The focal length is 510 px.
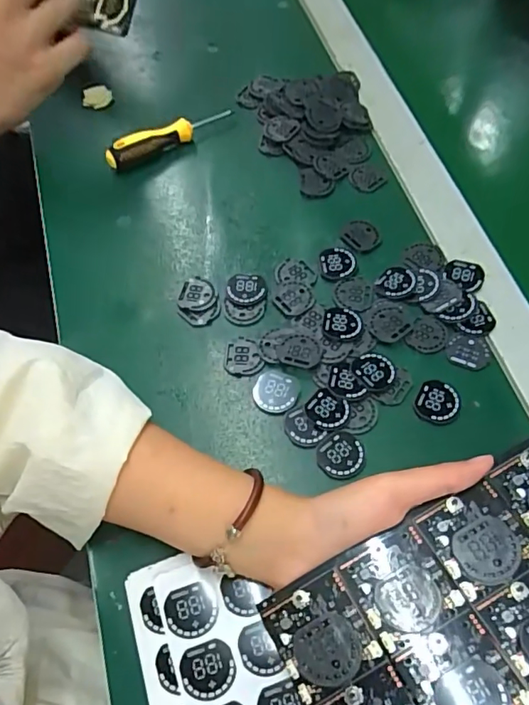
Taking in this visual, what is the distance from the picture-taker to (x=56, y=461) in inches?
10.61

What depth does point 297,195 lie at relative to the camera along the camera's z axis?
0.455 metres

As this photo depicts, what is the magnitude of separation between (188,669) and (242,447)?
0.137m

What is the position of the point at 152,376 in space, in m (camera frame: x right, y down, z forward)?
(-0.078, 0.022, 0.368)

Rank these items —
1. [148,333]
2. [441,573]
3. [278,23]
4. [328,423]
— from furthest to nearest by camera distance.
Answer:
[278,23], [148,333], [328,423], [441,573]

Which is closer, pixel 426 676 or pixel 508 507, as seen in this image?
pixel 426 676

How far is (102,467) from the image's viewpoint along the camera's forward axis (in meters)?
0.271

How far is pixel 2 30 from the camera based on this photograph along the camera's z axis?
407mm

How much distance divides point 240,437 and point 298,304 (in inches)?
4.54

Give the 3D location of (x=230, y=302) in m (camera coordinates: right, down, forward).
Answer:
(-0.025, -0.032, 0.398)

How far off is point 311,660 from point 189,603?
0.272 ft

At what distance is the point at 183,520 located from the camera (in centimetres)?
27.1

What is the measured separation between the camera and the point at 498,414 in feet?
1.090

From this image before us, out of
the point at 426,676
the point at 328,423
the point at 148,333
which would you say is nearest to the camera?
the point at 426,676

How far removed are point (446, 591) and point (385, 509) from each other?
0.163 ft

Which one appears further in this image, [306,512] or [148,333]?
[148,333]

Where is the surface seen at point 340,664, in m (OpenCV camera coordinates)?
(0.037, 0.152, 0.224)

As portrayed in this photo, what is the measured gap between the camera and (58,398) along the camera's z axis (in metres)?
0.285

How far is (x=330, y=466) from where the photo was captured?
0.321 metres

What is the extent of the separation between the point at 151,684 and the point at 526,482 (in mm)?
229

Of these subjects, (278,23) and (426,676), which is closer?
(426,676)

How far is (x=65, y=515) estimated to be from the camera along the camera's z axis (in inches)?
11.09

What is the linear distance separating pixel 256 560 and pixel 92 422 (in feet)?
0.390
